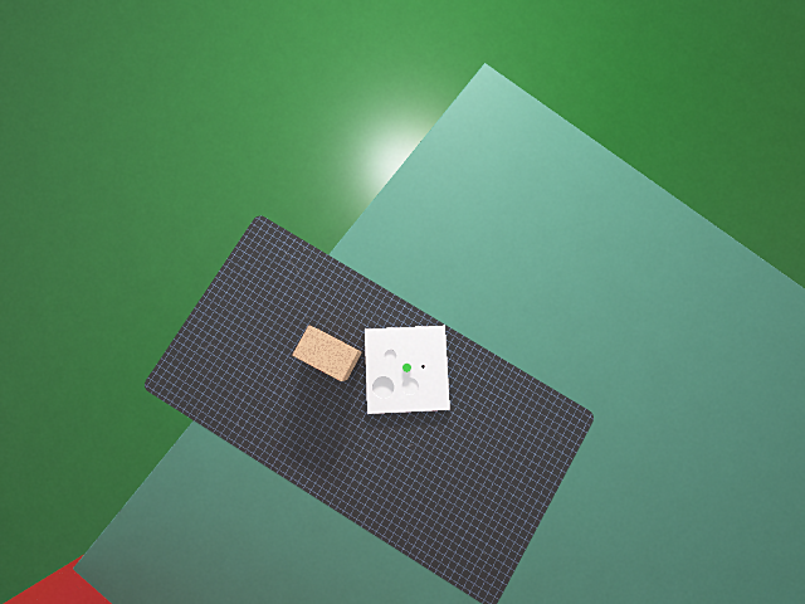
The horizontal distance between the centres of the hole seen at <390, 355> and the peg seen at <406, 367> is 33 mm.
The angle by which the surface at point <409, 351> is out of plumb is 90°.
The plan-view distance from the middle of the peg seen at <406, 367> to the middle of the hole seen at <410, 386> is 30 mm.
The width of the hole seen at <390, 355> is 20 mm.
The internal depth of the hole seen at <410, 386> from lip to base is 4 mm.
